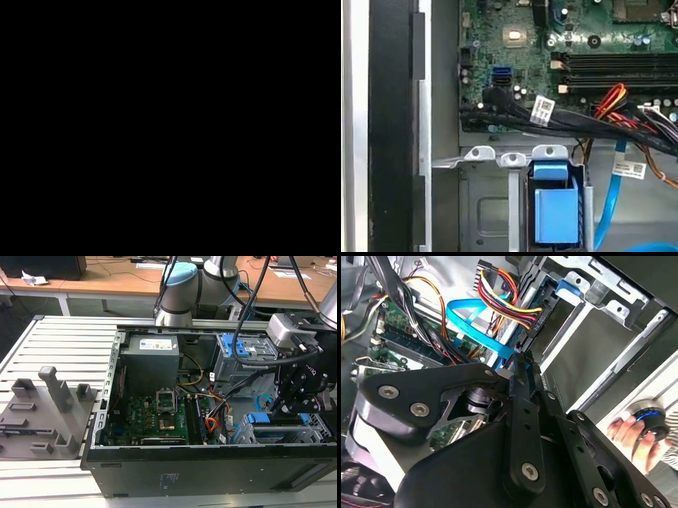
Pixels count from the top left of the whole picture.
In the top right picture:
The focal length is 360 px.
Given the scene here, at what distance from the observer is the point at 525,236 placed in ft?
0.582

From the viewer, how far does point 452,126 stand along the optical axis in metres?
0.289

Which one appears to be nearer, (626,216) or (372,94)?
(372,94)

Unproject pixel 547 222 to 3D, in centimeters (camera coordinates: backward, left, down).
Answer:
(-17.0, -1.9, 4.7)

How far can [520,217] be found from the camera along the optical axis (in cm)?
17.5

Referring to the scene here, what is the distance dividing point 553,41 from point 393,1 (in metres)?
0.174

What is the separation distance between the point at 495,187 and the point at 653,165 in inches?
5.53

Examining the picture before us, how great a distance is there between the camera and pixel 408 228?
16.0 cm

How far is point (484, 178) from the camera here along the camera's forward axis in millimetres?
328

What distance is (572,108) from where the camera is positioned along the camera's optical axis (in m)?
0.310

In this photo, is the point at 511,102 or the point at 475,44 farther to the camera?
the point at 475,44

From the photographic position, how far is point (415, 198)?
0.163 meters

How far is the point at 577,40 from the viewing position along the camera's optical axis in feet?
1.022

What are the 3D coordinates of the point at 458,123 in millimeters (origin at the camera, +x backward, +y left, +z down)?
(-323, 45, -2)

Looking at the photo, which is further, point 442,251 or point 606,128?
point 442,251

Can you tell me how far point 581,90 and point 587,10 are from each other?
77mm

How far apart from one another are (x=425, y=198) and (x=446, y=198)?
0.121m
